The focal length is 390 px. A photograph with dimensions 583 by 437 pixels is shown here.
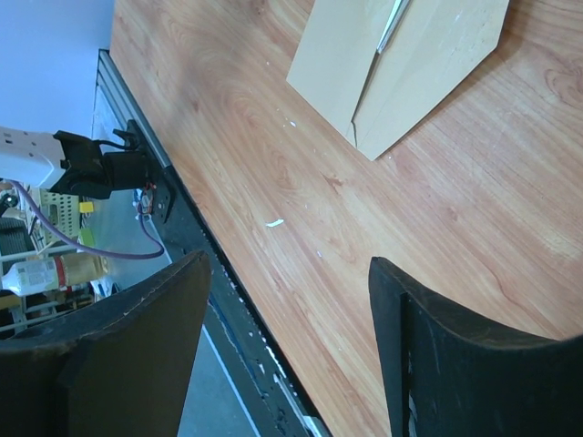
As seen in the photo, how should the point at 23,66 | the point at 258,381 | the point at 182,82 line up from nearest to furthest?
the point at 258,381 → the point at 182,82 → the point at 23,66

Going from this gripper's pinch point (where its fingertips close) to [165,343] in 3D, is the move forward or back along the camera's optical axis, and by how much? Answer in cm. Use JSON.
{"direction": "back", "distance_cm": 4.5}

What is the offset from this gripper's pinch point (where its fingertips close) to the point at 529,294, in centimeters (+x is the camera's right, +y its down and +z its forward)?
(14.4, 2.8, 7.9)

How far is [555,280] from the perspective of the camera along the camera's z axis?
0.217 m

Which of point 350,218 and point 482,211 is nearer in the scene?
point 482,211

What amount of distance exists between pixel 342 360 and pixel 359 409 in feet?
0.148

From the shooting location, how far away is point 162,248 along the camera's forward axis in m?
0.658

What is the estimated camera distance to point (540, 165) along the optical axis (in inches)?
8.44

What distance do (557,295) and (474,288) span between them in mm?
49

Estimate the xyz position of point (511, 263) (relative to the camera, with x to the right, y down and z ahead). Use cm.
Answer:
(13.5, 2.8, 23.4)

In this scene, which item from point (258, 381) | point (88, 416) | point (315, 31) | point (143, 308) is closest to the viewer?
point (88, 416)

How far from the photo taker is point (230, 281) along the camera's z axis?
50.9 centimetres

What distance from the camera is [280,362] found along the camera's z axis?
0.452m

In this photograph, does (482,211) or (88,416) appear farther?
(482,211)

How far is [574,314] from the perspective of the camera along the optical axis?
21.2 centimetres

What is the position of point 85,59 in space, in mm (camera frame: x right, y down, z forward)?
(-411, -317, 784)

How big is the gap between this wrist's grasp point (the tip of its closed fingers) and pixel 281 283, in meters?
0.279

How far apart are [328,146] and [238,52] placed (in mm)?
170

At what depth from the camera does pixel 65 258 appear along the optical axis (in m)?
0.917

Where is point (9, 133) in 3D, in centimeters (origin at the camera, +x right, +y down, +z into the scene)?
(-35.2, -10.7, 49.4)

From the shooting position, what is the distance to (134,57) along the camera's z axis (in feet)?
2.140

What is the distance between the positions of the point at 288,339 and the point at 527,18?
353 millimetres

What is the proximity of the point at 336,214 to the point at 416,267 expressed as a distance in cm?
8.7

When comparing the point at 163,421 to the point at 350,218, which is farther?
the point at 350,218

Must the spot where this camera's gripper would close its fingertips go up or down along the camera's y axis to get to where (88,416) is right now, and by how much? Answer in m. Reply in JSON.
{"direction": "down", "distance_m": 0.018}

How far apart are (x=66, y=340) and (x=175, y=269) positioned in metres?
0.056

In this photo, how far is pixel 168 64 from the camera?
0.556 metres
